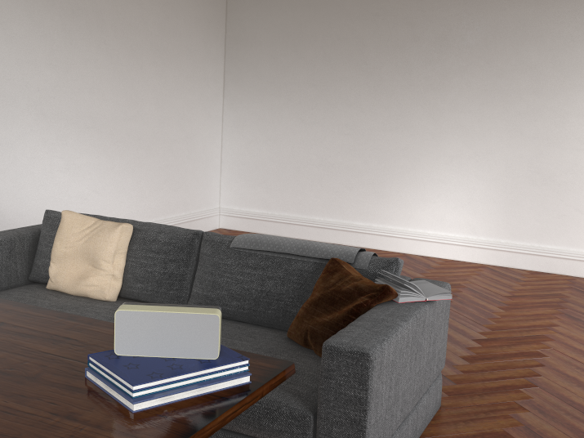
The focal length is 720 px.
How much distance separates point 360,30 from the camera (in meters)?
7.50

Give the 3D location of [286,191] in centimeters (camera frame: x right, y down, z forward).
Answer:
(-6, -31, 809)

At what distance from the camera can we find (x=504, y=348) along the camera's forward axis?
4.67 m

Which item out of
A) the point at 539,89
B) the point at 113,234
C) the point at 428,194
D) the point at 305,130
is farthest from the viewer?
the point at 305,130

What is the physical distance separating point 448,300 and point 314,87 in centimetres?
462

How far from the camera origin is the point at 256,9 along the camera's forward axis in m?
7.98

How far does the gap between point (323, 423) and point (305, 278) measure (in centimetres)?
104

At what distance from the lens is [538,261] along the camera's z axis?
7016 millimetres

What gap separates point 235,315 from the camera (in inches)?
146

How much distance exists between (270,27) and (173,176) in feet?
6.48

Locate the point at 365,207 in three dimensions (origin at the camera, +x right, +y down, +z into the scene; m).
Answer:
(0.78, -0.13, 7.72)

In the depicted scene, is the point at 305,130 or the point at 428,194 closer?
the point at 428,194

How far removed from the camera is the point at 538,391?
398 centimetres

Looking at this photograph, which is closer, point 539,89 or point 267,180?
point 539,89

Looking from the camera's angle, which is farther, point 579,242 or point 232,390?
point 579,242

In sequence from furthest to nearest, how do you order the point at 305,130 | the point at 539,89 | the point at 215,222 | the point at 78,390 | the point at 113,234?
the point at 215,222
the point at 305,130
the point at 539,89
the point at 113,234
the point at 78,390

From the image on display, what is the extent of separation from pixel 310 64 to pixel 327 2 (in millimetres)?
659

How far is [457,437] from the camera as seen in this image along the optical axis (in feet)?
11.0

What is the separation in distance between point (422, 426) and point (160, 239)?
5.51 feet

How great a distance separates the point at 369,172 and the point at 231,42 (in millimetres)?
2174

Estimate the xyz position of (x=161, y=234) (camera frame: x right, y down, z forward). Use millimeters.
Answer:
(-720, 83, 3974)

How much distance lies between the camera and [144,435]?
1579mm

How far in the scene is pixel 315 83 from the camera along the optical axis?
7.78 m
